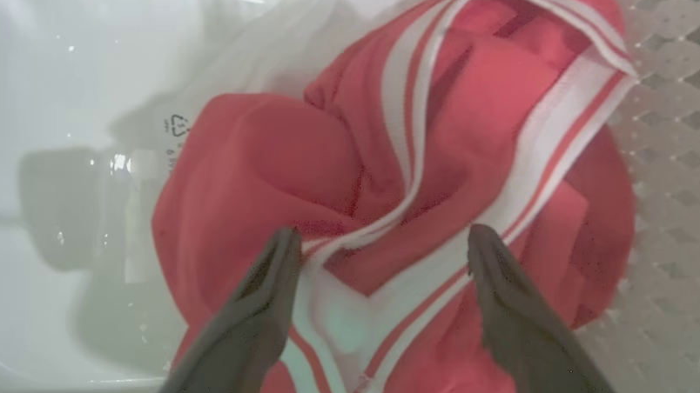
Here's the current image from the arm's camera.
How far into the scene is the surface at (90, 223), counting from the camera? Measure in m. Approximately 0.18 m.
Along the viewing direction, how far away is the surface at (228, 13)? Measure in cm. Its depth is about 17 cm.
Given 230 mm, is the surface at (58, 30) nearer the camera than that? yep
